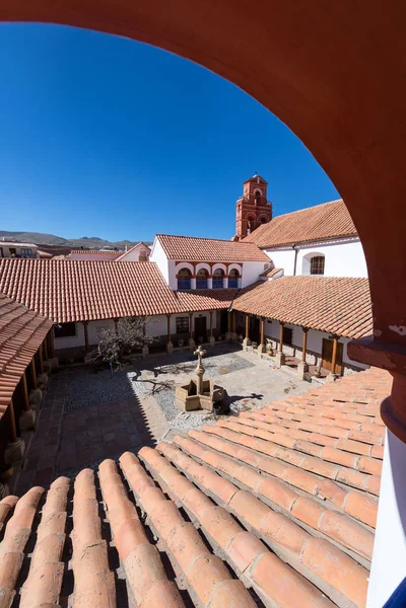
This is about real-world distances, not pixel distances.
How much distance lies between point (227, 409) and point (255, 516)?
282 inches

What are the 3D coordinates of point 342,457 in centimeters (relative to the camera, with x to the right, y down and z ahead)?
(132, 145, 250)

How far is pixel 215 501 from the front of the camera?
7.60 ft

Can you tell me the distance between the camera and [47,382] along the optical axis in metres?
10.6

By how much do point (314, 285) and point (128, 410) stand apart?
10.6m

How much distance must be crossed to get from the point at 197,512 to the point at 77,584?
2.93ft

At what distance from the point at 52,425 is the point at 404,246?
9578 millimetres

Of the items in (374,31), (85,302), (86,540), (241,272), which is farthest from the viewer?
(241,272)

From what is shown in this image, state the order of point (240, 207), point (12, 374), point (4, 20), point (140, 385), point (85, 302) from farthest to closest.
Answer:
point (240, 207)
point (85, 302)
point (140, 385)
point (12, 374)
point (4, 20)

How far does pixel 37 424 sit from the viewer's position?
799cm

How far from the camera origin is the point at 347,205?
1.18 metres

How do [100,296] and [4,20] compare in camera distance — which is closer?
[4,20]

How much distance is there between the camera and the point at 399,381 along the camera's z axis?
1133mm

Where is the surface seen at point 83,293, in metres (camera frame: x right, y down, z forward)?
(-5.98, -0.53, 13.26)

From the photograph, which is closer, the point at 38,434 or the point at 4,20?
the point at 4,20

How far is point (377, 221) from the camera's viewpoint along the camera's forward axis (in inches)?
41.8

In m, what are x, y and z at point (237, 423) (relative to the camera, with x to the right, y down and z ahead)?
(0.55, 1.94, 4.31)

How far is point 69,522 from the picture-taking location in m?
2.39

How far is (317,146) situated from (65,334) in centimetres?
1427

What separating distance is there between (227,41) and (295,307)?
1176cm

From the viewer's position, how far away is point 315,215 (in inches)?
670

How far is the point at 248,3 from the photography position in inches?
34.2

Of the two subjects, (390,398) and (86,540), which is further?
(86,540)
